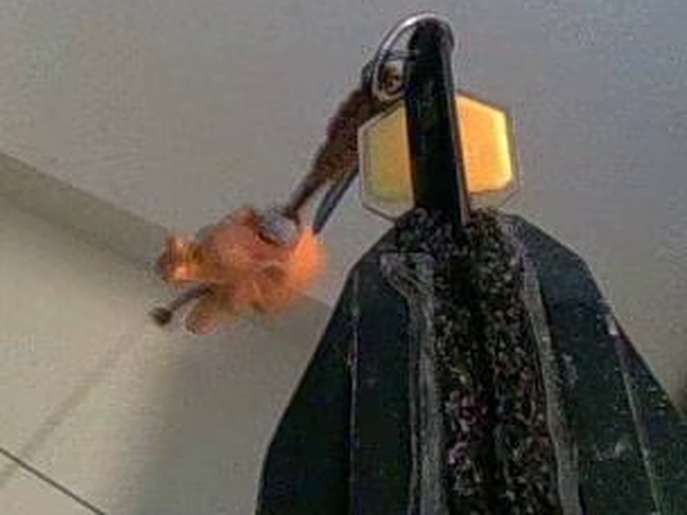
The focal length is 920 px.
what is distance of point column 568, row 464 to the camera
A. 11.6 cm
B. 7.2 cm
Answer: B
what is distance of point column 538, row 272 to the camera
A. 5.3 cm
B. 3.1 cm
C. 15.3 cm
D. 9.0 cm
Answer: D
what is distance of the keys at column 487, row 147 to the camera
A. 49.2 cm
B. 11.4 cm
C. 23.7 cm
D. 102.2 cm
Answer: B
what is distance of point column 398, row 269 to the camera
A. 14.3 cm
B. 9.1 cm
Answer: B
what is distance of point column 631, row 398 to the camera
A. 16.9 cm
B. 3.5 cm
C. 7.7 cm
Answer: C
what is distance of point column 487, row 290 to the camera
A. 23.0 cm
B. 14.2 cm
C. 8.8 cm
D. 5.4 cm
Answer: C
